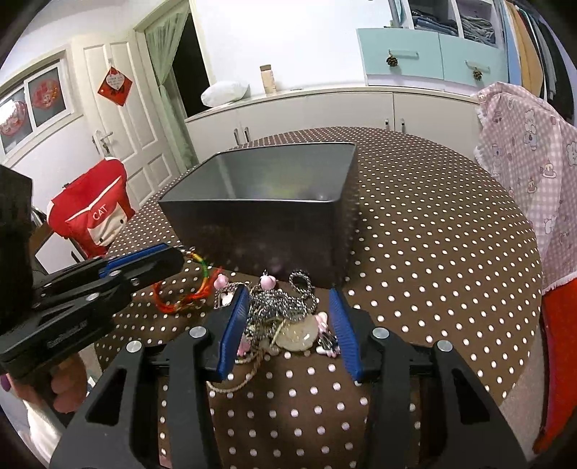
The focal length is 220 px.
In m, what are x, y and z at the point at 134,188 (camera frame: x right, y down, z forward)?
(-1.300, -0.400, 1.537)

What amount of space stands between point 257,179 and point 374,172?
178 mm

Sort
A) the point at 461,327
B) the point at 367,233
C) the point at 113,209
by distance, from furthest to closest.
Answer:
1. the point at 113,209
2. the point at 367,233
3. the point at 461,327

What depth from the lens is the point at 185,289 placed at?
166 millimetres

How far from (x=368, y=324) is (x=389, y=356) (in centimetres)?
2.2

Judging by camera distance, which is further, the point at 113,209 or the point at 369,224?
the point at 113,209

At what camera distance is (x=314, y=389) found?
96mm

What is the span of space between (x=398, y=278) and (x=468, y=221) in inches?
4.09

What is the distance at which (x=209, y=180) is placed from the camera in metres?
0.16

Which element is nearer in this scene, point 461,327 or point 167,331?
point 461,327

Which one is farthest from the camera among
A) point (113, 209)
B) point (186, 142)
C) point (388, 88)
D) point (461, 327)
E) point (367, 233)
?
point (186, 142)

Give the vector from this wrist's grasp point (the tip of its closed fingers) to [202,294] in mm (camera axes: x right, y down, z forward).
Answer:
(-63, 7, 21)

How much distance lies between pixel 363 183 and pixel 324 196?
153 mm

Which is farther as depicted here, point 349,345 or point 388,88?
point 388,88

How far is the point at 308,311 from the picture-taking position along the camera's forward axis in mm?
125

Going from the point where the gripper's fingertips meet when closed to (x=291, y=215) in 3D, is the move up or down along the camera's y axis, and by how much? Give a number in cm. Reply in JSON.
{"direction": "up", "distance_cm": 4.7}

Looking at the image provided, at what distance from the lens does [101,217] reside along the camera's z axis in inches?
27.38

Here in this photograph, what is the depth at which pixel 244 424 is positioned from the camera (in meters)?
0.08

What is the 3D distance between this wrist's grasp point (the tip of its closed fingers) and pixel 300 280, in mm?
21

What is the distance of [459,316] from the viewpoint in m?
0.10

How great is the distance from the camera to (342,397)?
89 mm

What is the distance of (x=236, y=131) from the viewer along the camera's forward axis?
41.56 inches

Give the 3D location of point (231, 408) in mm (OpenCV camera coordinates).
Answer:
(-31, 95, 92)

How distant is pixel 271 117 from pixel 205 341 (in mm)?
1061

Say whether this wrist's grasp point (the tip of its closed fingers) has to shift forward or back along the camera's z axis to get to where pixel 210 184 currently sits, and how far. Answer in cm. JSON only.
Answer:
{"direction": "forward", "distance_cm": 1.9}

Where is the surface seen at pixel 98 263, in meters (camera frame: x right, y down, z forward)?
(-0.138, 0.020, 0.118)

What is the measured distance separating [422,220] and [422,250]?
3.9 centimetres
